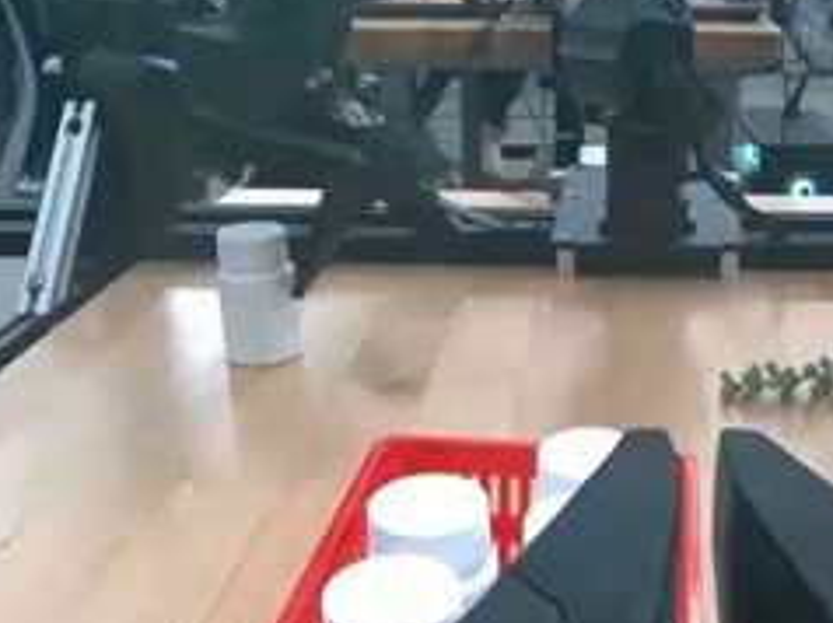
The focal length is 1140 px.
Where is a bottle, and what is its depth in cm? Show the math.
Pixel: (260, 327)
Opposite edges: (252, 226), (264, 365)
Apparent span = √((264 − 252)² + (365 − 226)²) = 140 px
Real span ≈ 7.4 cm
Depth = focal length × real span ÷ apparent span = 1140 × 7.4 ÷ 140 = 60.3 cm
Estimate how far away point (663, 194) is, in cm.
71.9
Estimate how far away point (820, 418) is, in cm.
54.9
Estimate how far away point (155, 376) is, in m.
0.59
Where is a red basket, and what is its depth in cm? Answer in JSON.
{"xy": [432, 449], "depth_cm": 40.3}
